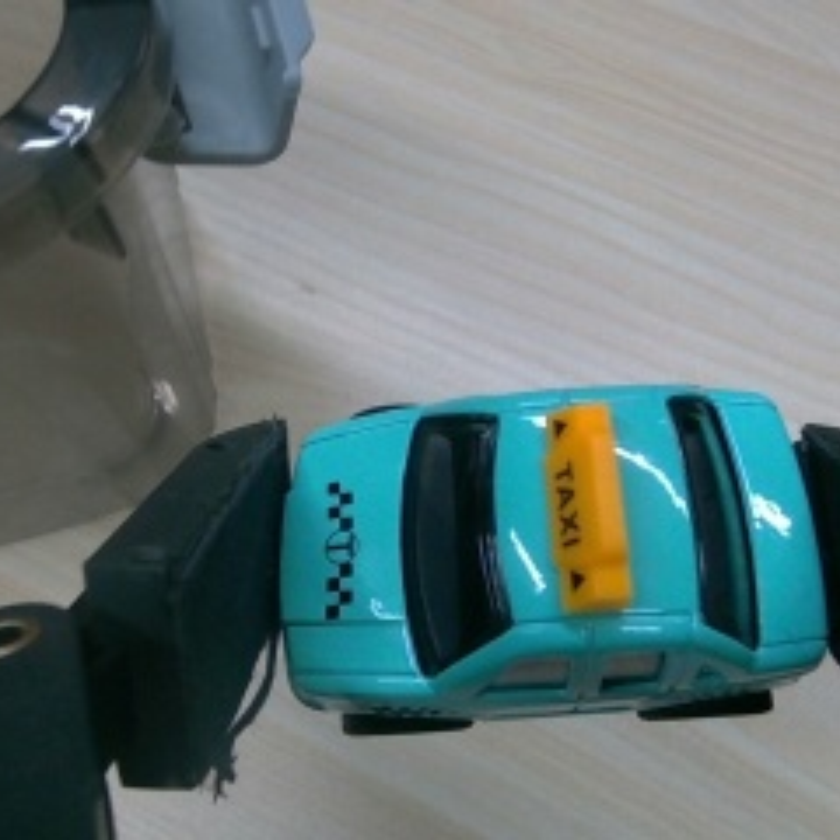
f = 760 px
1. Estimate the physical length of the turquoise toy taxi at pixel column 547, row 554 from the picture. Give it in cm. Roughly is fine.
approx. 6 cm
2. I need the width of the turquoise toy taxi at pixel column 547, row 554. Give it in cm. Roughly is fine.
approx. 3 cm
3. What distance is the turquoise toy taxi at pixel column 547, row 554 from the camera at in cm? Roughly is fine.
approx. 7 cm
